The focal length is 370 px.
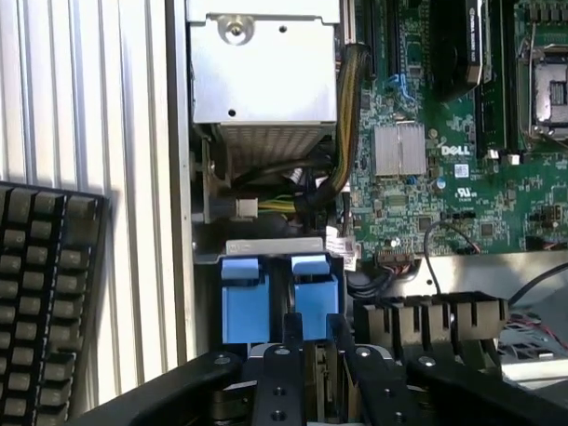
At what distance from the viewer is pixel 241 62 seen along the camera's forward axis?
0.518 feet

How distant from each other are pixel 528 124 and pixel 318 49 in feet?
0.866

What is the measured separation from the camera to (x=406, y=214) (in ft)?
1.044

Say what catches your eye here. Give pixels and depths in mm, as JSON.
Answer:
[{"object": "black keyboard", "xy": [36, 302], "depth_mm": 276}, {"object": "disk", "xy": [320, 395], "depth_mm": 176}]

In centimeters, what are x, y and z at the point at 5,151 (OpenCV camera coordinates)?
(-23.6, -5.2, 30.8)

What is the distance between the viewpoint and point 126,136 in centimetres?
31.9

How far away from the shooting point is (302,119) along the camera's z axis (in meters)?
0.160

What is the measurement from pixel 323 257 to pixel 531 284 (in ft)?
0.746

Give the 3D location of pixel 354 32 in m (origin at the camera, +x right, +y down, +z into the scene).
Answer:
(0.058, -0.150, 0.301)

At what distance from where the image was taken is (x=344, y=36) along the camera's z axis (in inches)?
11.76

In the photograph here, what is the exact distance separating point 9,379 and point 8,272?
0.266ft

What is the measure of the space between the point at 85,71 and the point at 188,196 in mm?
241

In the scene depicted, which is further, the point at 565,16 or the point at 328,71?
the point at 565,16

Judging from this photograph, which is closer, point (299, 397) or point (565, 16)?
point (299, 397)

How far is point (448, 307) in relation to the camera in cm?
24.4

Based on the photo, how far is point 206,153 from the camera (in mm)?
180

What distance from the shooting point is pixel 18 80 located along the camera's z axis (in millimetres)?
310

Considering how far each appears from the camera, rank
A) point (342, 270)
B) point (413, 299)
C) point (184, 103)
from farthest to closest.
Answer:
point (413, 299), point (342, 270), point (184, 103)
